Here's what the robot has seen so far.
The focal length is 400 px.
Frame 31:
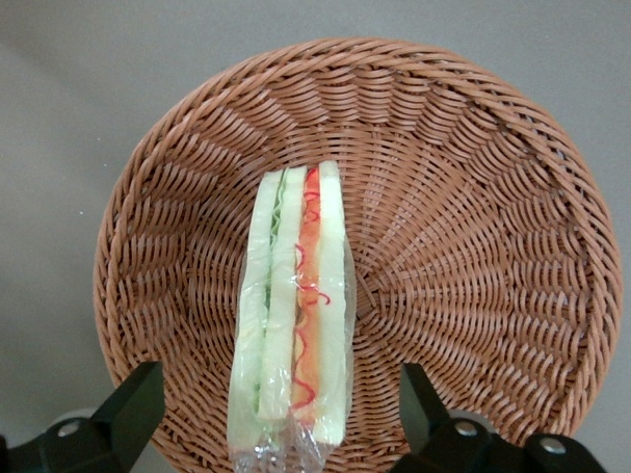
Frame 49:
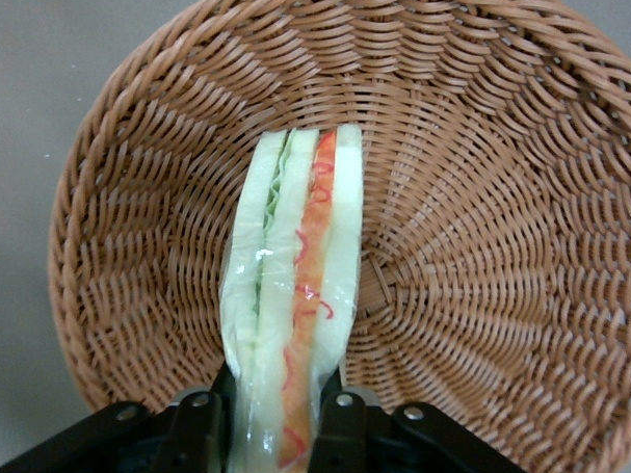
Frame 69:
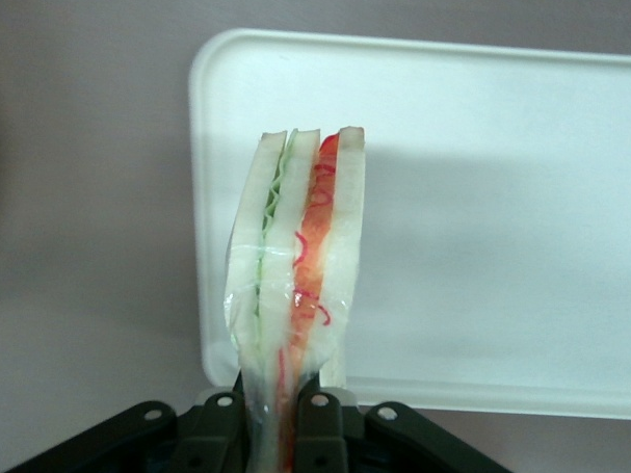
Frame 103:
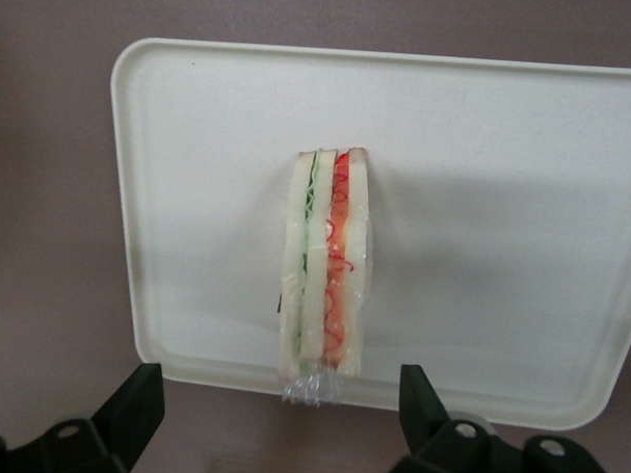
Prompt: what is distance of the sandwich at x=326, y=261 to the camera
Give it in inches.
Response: 9.2

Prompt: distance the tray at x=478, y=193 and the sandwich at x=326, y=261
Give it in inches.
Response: 4.8

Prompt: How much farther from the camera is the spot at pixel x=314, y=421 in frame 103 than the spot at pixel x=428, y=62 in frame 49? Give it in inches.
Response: 6.6

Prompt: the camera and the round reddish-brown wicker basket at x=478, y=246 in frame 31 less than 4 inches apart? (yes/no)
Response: No

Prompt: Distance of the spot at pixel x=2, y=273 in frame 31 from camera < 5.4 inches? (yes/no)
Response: No

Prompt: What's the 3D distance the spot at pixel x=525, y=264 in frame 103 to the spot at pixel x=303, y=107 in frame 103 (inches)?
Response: 7.5

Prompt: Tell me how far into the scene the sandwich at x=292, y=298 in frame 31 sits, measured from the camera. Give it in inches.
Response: 7.3

